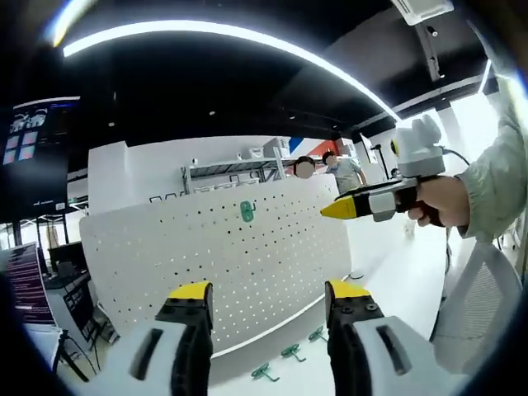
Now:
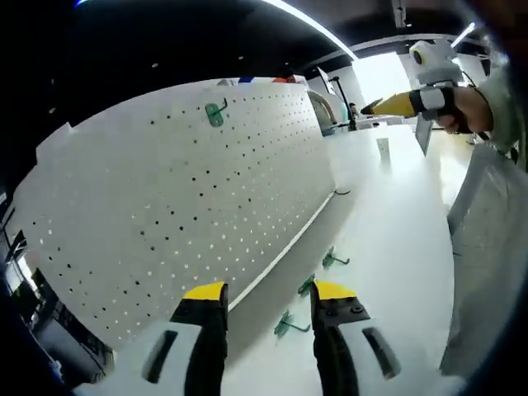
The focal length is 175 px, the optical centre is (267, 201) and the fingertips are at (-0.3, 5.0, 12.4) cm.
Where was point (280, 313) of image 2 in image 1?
[261, 364]
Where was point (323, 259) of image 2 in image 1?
[310, 335]
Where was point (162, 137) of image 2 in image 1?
[205, 223]
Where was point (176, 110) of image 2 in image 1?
[218, 205]
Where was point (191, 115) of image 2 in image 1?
[229, 211]
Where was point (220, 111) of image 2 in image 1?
[252, 208]
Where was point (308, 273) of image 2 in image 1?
[294, 342]
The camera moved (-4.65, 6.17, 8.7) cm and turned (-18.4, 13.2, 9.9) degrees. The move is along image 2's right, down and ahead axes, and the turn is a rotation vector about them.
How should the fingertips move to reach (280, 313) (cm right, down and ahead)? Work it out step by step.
Match in image 1: (261, 364)
Lens distortion: too large to triangulate
Estimated depth: about 23.8 cm
Right of the camera: about 2.1 cm
Down from the camera: about 17.9 cm
From the fingertips = (right, down, depth) - fingertips = (2.1, 17.9, 23.8) - (-0.3, 5.0, 12.4) = (2.4, 12.9, 11.4) cm
Between the fingers? no
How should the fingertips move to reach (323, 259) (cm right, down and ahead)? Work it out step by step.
Match in image 1: (310, 335)
Lens distortion: too large to triangulate
Estimated depth: about 29.3 cm
Right of the camera: about 10.2 cm
Down from the camera: about 10.4 cm
From the fingertips = (right, down, depth) - fingertips = (10.2, 10.4, 29.3) - (-0.3, 5.0, 12.4) = (10.5, 5.4, 16.9) cm
Between the fingers? no
